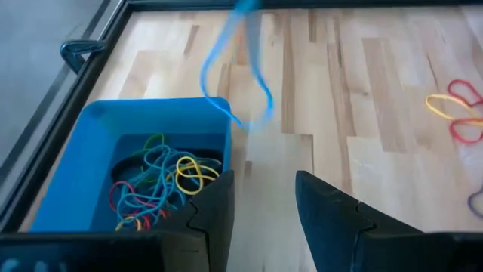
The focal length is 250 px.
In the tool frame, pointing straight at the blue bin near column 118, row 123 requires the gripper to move down.
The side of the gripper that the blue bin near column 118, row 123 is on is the left.
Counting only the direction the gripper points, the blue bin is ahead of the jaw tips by 22.9 centimetres.
